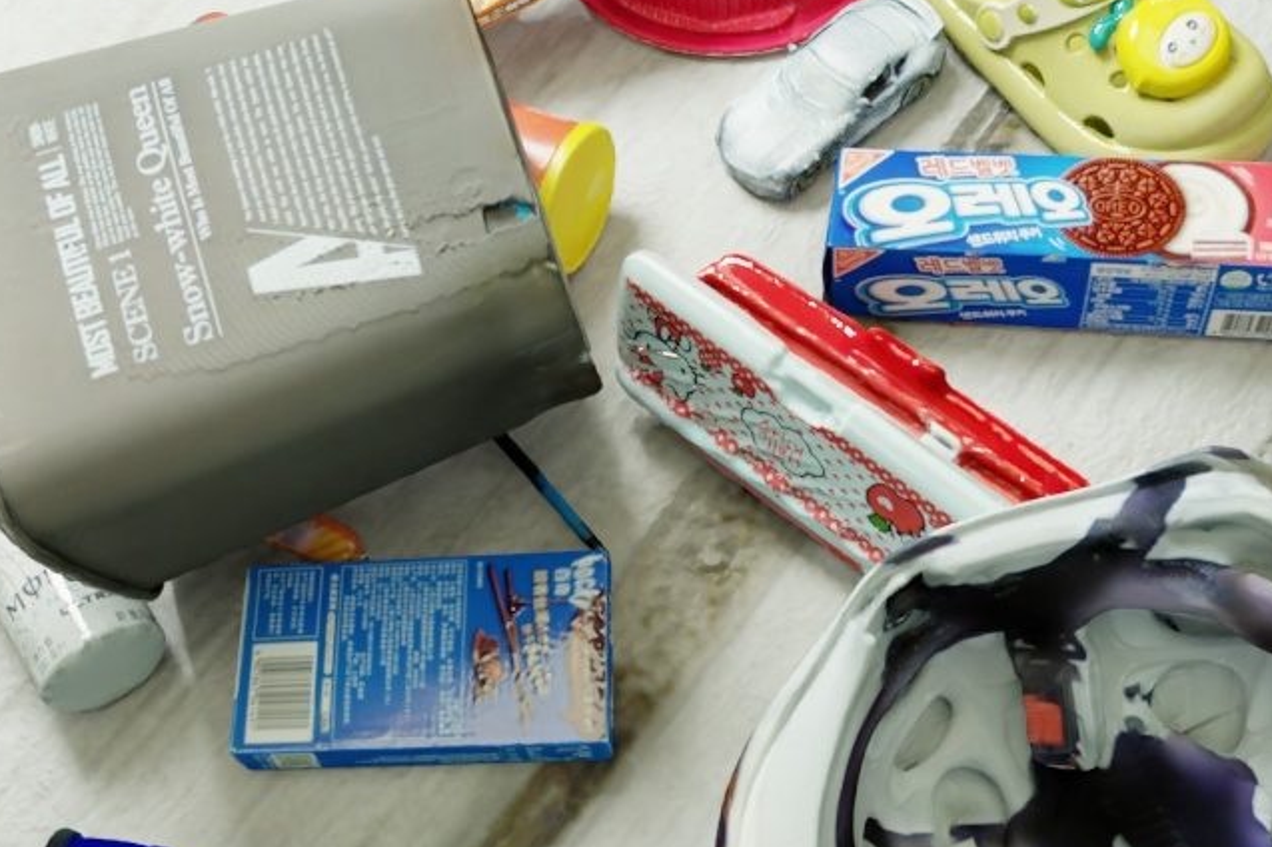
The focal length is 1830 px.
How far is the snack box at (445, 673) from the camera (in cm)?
76.4
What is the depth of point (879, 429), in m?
0.70
